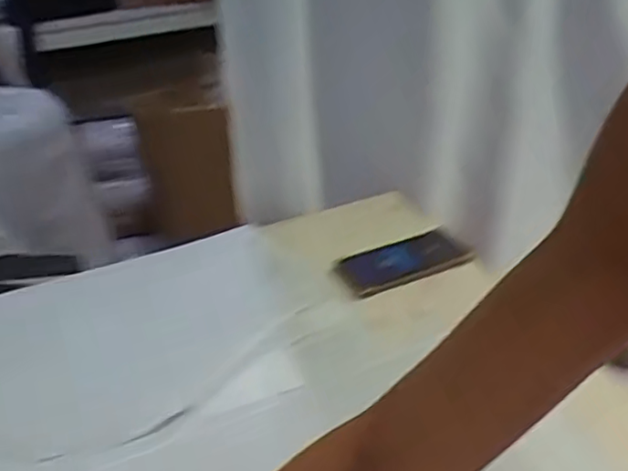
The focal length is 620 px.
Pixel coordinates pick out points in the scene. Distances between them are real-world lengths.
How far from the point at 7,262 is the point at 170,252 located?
329 millimetres

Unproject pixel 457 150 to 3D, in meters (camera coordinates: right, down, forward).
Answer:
(0.234, -0.139, 1.011)

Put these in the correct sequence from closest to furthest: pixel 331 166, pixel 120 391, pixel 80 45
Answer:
pixel 120 391, pixel 331 166, pixel 80 45

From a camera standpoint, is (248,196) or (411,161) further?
(411,161)

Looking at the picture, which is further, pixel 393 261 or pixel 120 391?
pixel 393 261

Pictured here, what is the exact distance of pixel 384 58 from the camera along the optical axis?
103.0cm

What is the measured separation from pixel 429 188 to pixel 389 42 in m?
0.254

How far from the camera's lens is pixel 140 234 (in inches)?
82.23

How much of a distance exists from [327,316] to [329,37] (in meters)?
0.449

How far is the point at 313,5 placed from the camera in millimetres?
861

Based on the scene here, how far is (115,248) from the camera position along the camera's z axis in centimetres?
199.7

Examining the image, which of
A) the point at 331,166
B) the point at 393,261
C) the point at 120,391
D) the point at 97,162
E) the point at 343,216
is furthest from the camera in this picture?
the point at 97,162

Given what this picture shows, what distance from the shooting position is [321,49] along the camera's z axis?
0.938 metres

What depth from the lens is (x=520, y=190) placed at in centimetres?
109.0

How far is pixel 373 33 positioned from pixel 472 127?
0.221 meters

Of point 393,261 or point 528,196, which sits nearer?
point 393,261

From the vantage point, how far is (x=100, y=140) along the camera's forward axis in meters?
2.038

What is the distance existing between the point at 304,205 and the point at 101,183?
47.31 inches

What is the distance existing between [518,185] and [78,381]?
0.773 meters

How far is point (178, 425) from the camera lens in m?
0.591

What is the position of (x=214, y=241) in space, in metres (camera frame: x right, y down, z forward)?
(-0.141, 0.008, 0.882)

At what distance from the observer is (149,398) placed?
28.18 inches

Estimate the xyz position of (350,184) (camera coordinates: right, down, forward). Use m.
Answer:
(0.062, -0.085, 1.038)
